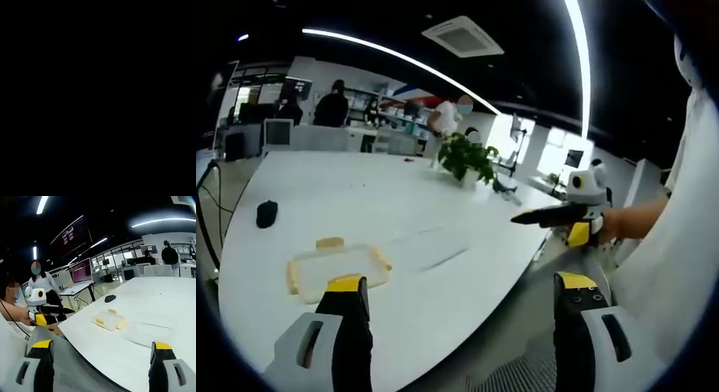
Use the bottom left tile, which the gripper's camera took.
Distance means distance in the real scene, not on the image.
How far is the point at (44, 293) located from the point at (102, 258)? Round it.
218 inches
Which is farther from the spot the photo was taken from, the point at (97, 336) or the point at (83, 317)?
the point at (83, 317)
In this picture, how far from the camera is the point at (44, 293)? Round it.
11 inches
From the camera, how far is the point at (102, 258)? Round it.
208 inches
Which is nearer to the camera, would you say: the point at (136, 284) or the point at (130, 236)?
the point at (136, 284)
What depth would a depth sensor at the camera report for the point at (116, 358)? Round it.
8 inches
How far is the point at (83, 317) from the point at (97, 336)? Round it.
9 inches
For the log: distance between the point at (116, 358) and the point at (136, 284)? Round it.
31 inches
